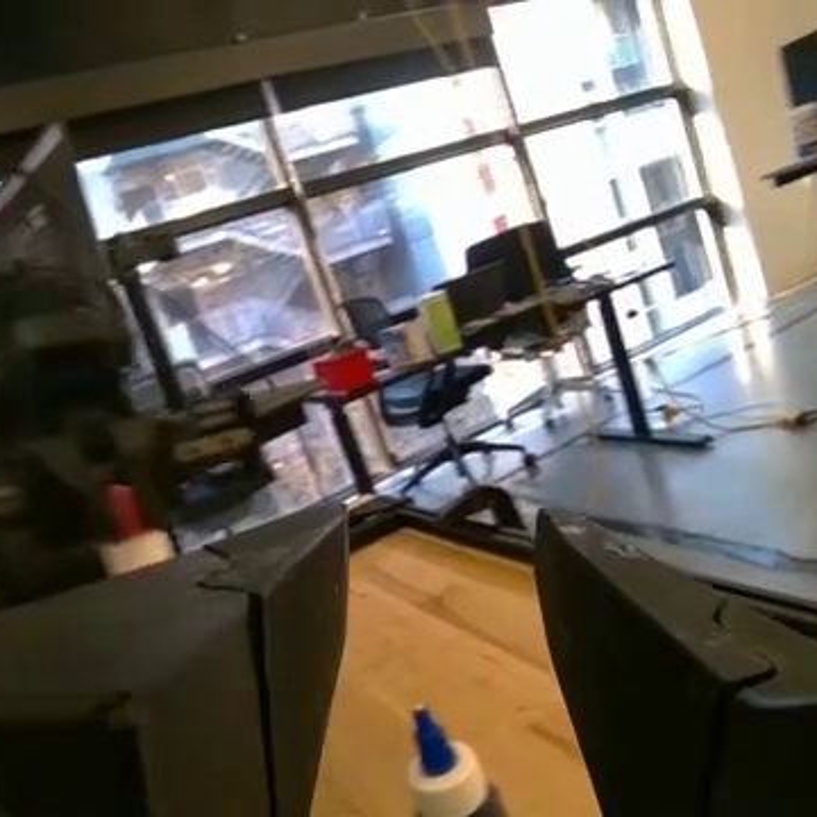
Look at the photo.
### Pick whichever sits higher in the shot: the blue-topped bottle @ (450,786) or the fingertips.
the fingertips

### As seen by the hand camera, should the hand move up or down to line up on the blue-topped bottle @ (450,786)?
down

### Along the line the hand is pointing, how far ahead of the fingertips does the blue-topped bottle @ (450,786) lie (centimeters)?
10.6

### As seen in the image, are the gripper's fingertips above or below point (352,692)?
above

